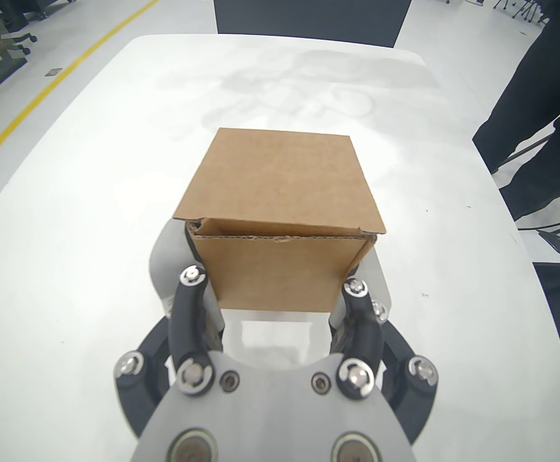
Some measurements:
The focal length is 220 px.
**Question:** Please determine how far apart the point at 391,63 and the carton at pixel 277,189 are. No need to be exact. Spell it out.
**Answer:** Forty-six centimetres.

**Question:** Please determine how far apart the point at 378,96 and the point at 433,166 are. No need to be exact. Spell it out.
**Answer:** Fifteen centimetres.

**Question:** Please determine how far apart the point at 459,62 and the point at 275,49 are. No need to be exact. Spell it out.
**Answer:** Two hundred seventy centimetres.

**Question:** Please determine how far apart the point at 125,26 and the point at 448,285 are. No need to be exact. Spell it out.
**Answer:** Three hundred thirty-four centimetres.

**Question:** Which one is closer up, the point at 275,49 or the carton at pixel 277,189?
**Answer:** The carton at pixel 277,189.

